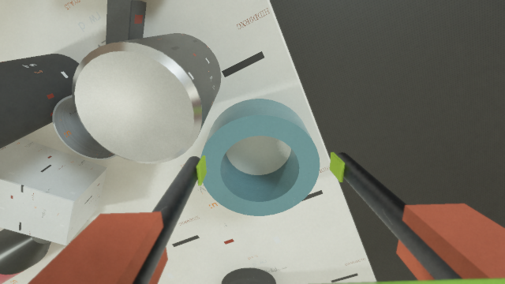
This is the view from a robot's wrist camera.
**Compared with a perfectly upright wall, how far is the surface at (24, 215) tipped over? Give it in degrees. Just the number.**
90

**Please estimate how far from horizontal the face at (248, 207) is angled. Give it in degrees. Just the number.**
0

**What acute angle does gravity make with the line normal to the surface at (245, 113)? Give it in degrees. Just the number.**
89

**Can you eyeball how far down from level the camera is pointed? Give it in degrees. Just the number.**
63

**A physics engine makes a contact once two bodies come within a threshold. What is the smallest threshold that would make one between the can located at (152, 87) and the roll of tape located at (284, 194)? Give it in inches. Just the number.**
0.6

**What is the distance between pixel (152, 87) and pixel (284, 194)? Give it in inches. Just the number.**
6.5

